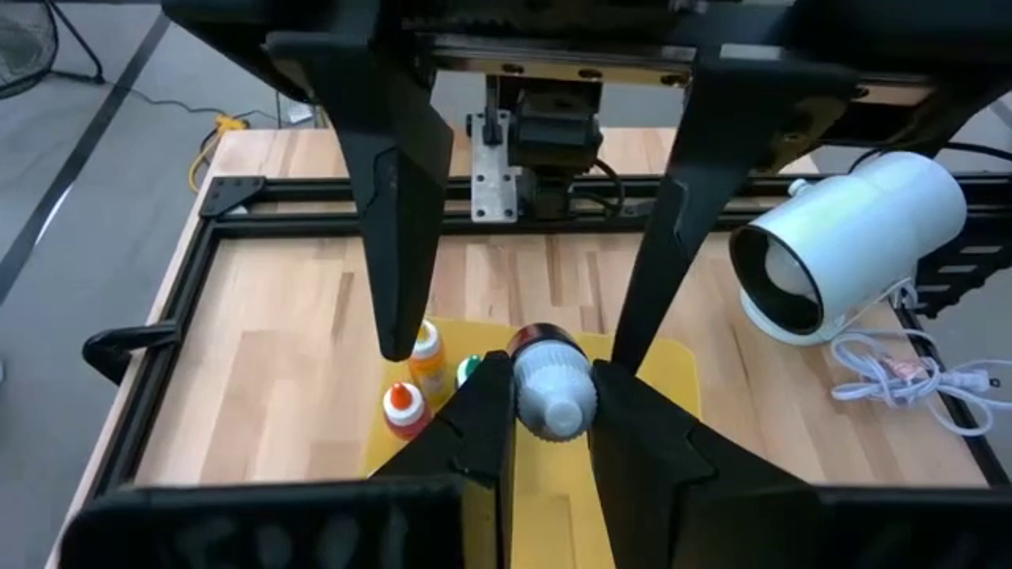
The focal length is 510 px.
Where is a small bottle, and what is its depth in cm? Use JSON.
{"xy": [405, 410], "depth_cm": 36.0}
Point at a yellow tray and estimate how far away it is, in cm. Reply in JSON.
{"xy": [560, 536], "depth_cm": 40.6}
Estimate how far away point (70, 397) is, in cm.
134.9
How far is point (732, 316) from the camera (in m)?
0.525
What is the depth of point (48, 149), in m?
1.848
